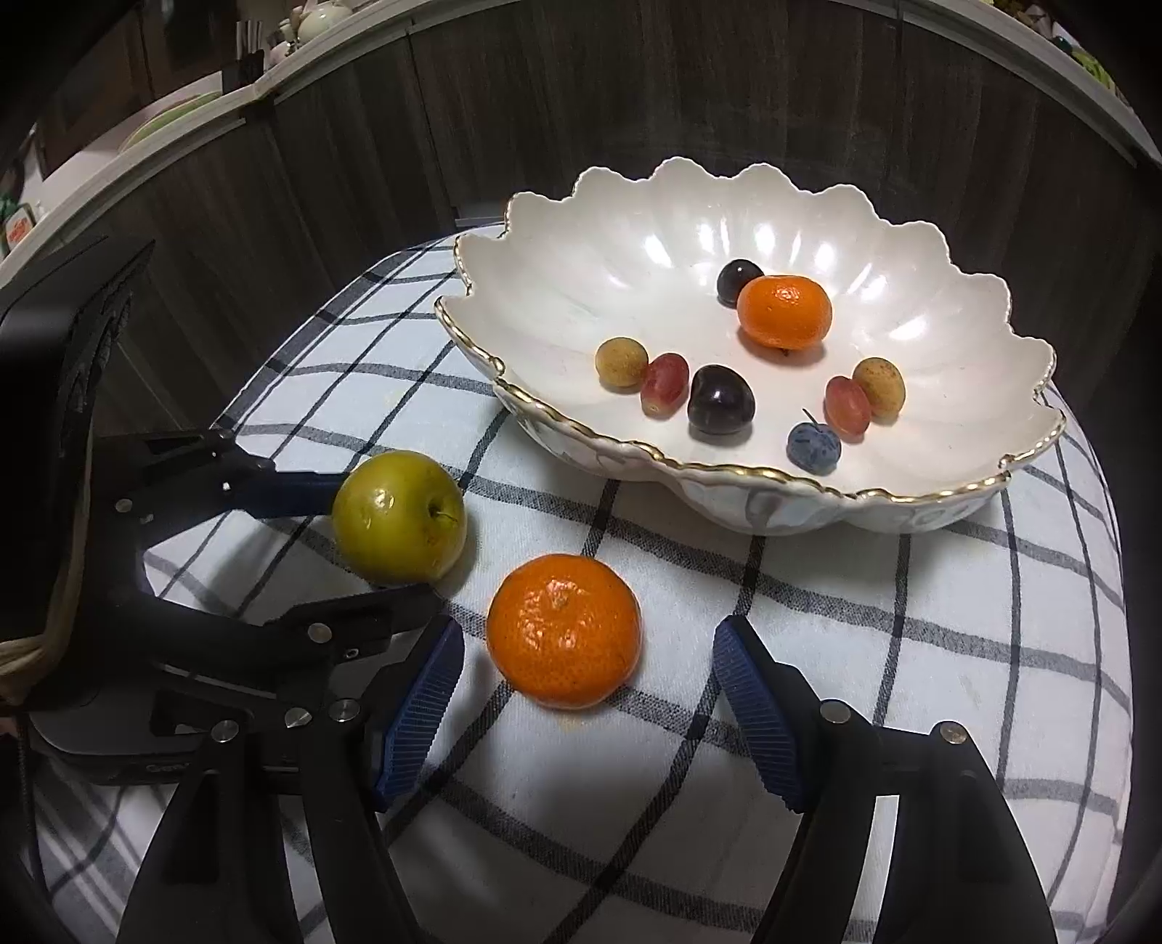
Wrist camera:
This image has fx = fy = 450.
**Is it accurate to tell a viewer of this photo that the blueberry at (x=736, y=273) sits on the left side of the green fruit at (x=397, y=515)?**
No.

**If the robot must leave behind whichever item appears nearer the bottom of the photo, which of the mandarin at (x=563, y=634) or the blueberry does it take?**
The blueberry.

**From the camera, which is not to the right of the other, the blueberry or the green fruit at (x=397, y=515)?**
The green fruit.

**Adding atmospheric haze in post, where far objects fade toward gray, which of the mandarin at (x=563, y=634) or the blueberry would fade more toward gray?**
The blueberry.

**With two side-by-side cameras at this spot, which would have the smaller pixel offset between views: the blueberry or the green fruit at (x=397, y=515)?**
The blueberry.

